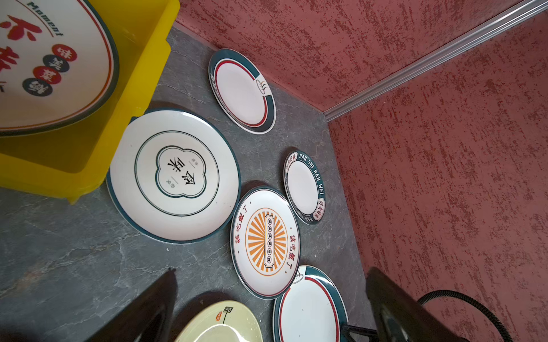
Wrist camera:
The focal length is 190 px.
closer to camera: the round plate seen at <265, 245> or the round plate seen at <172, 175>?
Comparing the round plate seen at <265, 245> with the round plate seen at <172, 175>, the nearer to the camera is the round plate seen at <172, 175>.
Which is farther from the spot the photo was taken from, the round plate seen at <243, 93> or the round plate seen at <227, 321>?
In terms of distance to the camera, between the round plate seen at <243, 93> and the round plate seen at <227, 321> the larger belongs to the round plate seen at <243, 93>.
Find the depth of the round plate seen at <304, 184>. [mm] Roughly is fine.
The range from the camera to the round plate seen at <304, 184> is 513 millimeters.
